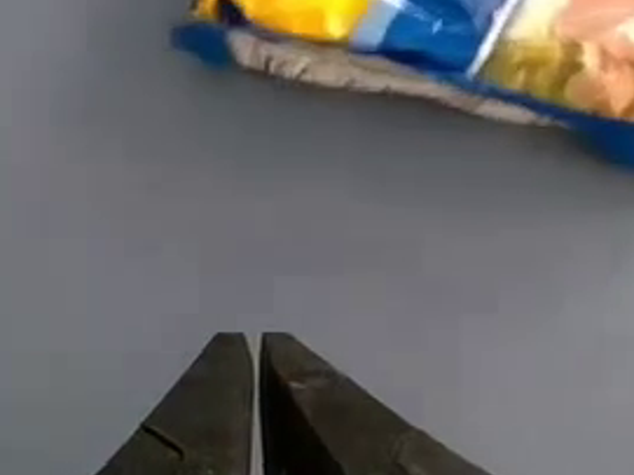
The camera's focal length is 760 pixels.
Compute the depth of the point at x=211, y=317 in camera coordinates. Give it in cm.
13.1cm
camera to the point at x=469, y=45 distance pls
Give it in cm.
12.2cm
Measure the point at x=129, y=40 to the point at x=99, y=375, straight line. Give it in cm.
6.3cm
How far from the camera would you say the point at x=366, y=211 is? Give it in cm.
14.2cm
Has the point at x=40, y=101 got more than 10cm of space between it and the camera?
yes
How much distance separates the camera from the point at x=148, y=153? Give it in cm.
13.7cm
